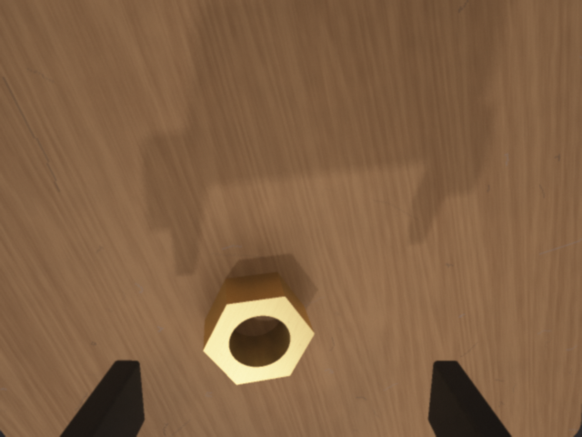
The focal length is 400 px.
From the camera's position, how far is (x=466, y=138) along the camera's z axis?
165 mm

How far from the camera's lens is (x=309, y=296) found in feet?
0.586

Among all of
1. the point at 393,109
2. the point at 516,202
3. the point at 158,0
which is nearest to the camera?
the point at 158,0

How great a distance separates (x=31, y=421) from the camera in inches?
6.92

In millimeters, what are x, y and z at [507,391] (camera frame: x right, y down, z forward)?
(122, 98, 224)

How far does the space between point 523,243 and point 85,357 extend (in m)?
0.205

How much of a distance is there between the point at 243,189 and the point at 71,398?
121mm

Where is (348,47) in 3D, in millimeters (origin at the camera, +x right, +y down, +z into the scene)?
(21, -62, 144)

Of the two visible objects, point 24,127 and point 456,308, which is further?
point 456,308

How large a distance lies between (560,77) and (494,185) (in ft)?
0.162

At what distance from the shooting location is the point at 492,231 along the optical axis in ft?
0.603

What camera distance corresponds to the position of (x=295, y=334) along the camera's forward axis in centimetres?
15.9

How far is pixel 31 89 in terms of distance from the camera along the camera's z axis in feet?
0.430

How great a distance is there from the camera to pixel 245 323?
0.583 ft

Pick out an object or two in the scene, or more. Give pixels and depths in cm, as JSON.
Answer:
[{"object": "nut", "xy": [260, 349], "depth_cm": 17.2}]

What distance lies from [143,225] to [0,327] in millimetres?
71

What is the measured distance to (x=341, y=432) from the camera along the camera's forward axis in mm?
212

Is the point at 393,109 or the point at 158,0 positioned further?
the point at 393,109
